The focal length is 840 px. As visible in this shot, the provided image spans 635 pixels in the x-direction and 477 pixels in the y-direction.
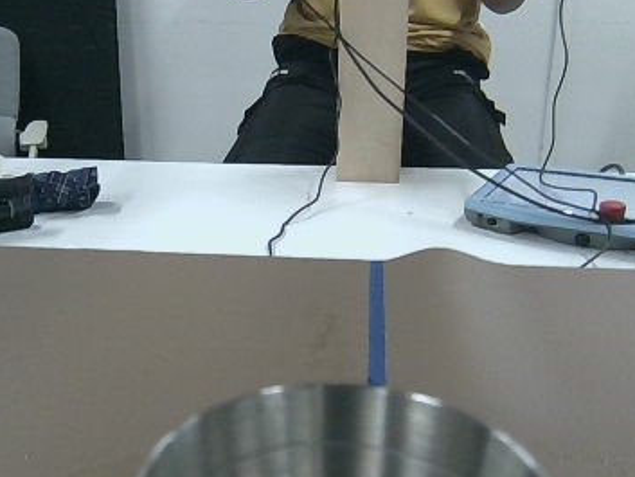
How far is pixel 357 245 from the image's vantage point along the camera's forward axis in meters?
0.988

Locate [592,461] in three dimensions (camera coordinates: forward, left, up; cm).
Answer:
(39.9, -12.9, -10.5)

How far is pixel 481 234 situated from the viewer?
1.025 m

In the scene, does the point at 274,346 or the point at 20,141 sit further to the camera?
the point at 20,141

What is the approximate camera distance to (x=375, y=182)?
48.83 inches

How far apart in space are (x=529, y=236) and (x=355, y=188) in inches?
11.54

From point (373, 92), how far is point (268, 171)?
21.2cm

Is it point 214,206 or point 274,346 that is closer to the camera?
point 274,346

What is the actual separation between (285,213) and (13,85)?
149.0 centimetres

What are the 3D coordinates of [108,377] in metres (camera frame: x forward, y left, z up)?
(0.464, 0.118, -0.078)

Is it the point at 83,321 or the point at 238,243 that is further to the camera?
the point at 238,243

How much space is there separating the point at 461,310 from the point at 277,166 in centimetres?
79.8

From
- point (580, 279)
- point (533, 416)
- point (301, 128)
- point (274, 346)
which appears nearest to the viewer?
point (533, 416)

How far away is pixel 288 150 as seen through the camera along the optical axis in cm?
142.9

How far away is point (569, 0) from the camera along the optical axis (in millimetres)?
2401

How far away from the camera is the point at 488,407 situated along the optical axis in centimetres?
44.3

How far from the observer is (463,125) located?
145.1 centimetres

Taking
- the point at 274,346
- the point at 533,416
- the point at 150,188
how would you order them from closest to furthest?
the point at 533,416
the point at 274,346
the point at 150,188

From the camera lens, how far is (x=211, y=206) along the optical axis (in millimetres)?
1128

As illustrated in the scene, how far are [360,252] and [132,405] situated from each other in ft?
1.810

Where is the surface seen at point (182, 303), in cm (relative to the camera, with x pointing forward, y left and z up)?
(56.5, 9.2, -4.4)

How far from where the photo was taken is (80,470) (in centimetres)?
38.0

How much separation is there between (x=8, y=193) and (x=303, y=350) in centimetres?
63.4
